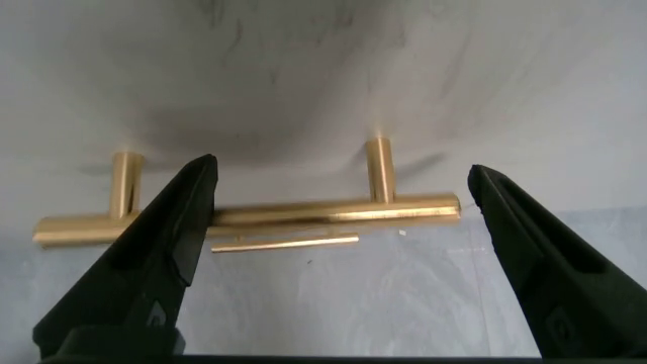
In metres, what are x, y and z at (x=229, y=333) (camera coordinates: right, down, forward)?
(-0.135, 0.222, 0.476)

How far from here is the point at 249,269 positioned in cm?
48.7

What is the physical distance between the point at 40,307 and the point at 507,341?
27.23 inches

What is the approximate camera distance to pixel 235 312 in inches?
18.85

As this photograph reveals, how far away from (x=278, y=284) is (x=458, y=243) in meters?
0.284

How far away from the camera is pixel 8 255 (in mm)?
478

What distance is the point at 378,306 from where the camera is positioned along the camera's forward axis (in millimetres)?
493

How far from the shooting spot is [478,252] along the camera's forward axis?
0.510m

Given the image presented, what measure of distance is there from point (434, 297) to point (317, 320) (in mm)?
180

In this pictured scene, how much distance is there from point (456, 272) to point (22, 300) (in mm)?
640

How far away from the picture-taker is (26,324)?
46.1 centimetres

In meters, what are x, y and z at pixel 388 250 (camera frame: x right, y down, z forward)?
(0.102, 0.106, 0.503)

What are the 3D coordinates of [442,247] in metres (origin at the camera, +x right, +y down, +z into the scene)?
(0.186, 0.103, 0.508)

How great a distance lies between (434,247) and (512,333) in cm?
17.7

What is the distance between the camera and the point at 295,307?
48.5 cm

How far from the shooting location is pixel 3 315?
463mm

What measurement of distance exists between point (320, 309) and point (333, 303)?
0.066 ft

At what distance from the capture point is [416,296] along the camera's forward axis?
19.59 inches
